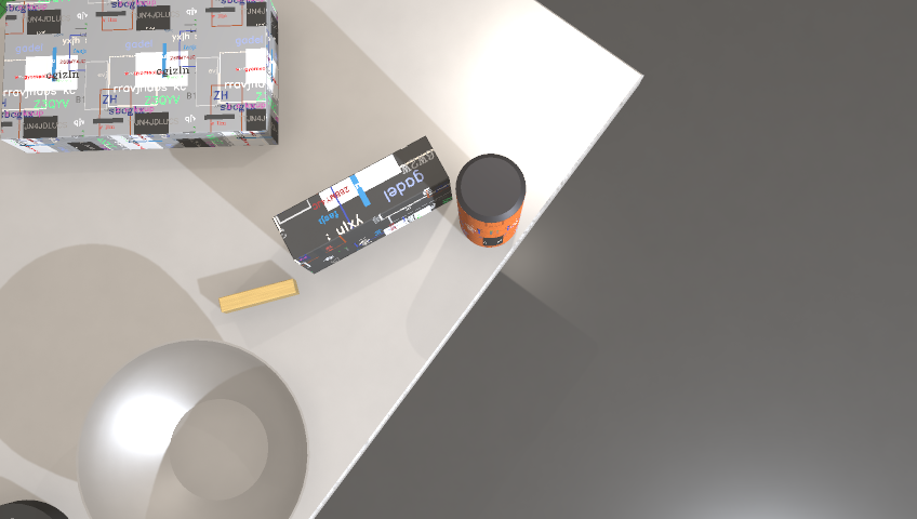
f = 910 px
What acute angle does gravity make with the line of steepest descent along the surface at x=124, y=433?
37 degrees
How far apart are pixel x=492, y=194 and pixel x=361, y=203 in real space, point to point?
4 inches
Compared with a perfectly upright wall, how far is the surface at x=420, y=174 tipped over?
90 degrees
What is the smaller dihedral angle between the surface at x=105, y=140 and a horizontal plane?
89 degrees
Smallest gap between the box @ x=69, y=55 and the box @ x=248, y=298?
5 inches
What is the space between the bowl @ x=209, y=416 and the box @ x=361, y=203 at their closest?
3 inches
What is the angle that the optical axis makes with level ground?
82 degrees
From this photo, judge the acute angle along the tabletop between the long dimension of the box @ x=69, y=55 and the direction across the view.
2 degrees
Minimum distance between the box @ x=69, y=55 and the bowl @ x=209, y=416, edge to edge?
7 inches
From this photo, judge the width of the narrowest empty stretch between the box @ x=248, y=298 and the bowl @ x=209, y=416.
2 inches
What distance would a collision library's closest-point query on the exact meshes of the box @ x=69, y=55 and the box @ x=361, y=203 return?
3 inches
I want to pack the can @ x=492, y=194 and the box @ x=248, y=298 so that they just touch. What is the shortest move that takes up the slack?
6 inches
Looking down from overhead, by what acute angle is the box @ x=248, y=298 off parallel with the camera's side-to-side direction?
15 degrees
